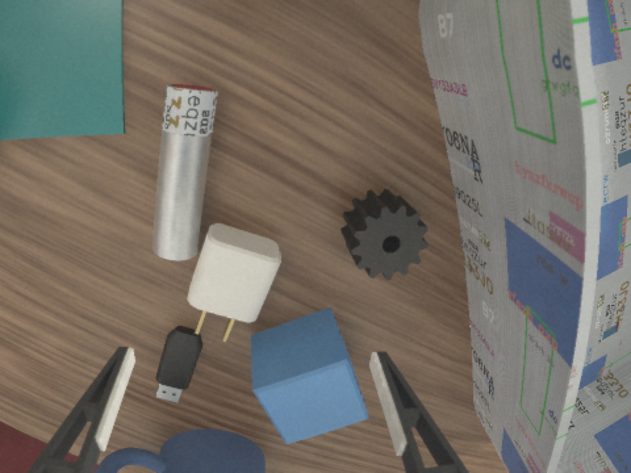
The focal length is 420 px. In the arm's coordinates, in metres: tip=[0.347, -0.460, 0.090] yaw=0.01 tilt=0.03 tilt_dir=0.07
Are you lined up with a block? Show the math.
Block: at (306, 377)
Where the gripper would land: (250, 292)
Offset right in the image ≈ 0.022 m
Offset up in the image ≈ -0.027 m
Image right, in the arm's axes = (cos(yaw), sin(yaw)) = (cos(0.01), sin(0.01)) = (1.000, 0.010)
Image up, in the arm's axes = (-sin(yaw), cos(yaw)) = (-0.010, 1.000)
Move = offset right × image right + offset up × image up = 0.022 × (1.000, 0.010) + (-0.027) × (-0.010, 1.000) = (0.022, -0.027) m
Goal = tip + move = (0.347, -0.460) + (0.022, -0.027) = (0.369, -0.487) m
Length of the move = √(0.022² + (-0.027)²) = 0.035 m
Lined up (within 0.02 m)? 0.035 ≥ 0.02, so no
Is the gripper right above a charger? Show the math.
Charger: at (233, 275)
Where the gripper would land: (250, 292)
Offset right in the image ≈ -0.007 m
Offset up in the image ≈ 0.008 m
Image right, in the arm's axes = (cos(yaw), sin(yaw)) = (cos(0.01), sin(0.01)) = (1.000, 0.010)
Image up, in the arm's axes = (-sin(yaw), cos(yaw)) = (-0.010, 1.000)
Move = offset right × image right + offset up × image up = -0.007 × (1.000, 0.010) + 0.008 × (-0.010, 1.000) = (-0.007, 0.008) m
Goal = tip + move = (0.347, -0.460) + (-0.007, 0.008) = (0.340, -0.452) m
Length of the move = √((-0.007)² + 0.008²) = 0.011 m
Lined up (within 0.02 m)? 0.011 < 0.02, so yes
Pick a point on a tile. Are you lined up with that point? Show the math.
Tile: at (50, 67)
Where the gripper would land: (250, 292)
Offset right in the image ≈ -0.079 m
Offset up in the image ≈ 0.088 m
Image right, in the arm's axes = (cos(yaw), sin(yaw)) = (cos(0.01), sin(0.01)) = (1.000, 0.010)
Image up, in the arm's axes = (-sin(yaw), cos(yaw)) = (-0.010, 1.000)
Move = offset right × image right + offset up × image up = -0.079 × (1.000, 0.010) + 0.088 × (-0.010, 1.000) = (-0.080, 0.087) m
Goal = tip + move = (0.347, -0.460) + (-0.080, 0.087) = (0.267, -0.373) m
Length of the move = √((-0.080)² + 0.087²) = 0.118 m
Lined up (within 0.02 m)? 0.118 ≥ 0.02, so no
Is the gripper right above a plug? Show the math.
Plug: at (178, 361)
Where the gripper would land: (250, 292)
Offset right in the image ≈ -0.034 m
Offset up in the image ≈ -0.048 m
Image right, in the arm's axes = (cos(yaw), sin(yaw)) = (cos(0.01), sin(0.01)) = (1.000, 0.010)
Image up, in the arm's axes = (-sin(yaw), cos(yaw)) = (-0.010, 1.000)
Move = offset right × image right + offset up × image up = -0.034 × (1.000, 0.010) + (-0.048) × (-0.010, 1.000) = (-0.034, -0.048) m
Goal = tip + move = (0.347, -0.460) + (-0.034, -0.048) = (0.313, -0.508) m
Length of the move = √((-0.034)² + (-0.048)²) = 0.059 m
Lined up (within 0.02 m)? 0.059 ≥ 0.02, so no
